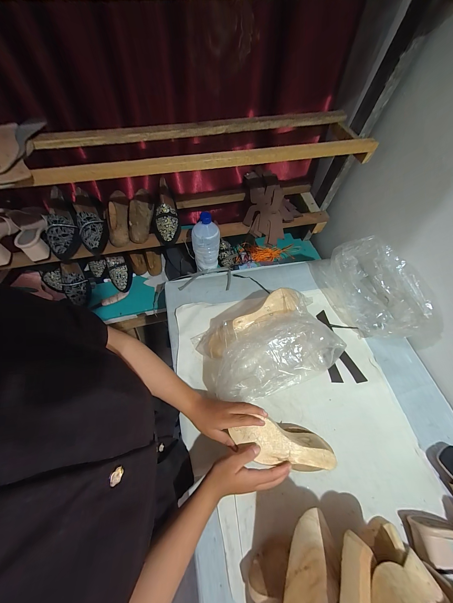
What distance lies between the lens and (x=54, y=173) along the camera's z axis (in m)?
0.417

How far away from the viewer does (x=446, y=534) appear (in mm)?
393

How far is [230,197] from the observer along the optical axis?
81.0cm

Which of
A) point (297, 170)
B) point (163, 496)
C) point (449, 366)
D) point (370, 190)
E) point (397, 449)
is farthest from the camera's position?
point (297, 170)

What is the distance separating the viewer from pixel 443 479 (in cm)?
47.1

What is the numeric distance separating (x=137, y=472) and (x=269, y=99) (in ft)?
3.102

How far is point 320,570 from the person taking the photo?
301 mm

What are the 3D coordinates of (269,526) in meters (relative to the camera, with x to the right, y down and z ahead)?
(0.085, 0.451, 0.424)

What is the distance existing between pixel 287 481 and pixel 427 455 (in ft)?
1.136

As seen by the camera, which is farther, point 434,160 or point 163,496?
point 434,160

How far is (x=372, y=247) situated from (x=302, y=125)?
0.413 meters

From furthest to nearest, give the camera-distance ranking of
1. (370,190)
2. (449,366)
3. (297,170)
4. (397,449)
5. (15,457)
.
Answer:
(297,170)
(370,190)
(449,366)
(397,449)
(15,457)

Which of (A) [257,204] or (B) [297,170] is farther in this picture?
(B) [297,170]

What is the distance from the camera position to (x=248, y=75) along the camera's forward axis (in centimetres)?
63.0

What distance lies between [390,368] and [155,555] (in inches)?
25.57

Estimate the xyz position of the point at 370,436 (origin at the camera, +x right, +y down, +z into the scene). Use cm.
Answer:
(34.3, 32.2, 50.6)

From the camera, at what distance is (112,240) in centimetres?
62.4

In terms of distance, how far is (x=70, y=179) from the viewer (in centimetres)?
42.9

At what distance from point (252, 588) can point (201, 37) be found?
1126 millimetres

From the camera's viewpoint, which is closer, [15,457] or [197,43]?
[15,457]

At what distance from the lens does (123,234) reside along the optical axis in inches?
24.93

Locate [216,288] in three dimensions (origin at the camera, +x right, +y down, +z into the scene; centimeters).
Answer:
(-3.1, -4.0, 67.6)

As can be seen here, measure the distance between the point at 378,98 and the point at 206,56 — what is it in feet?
1.536
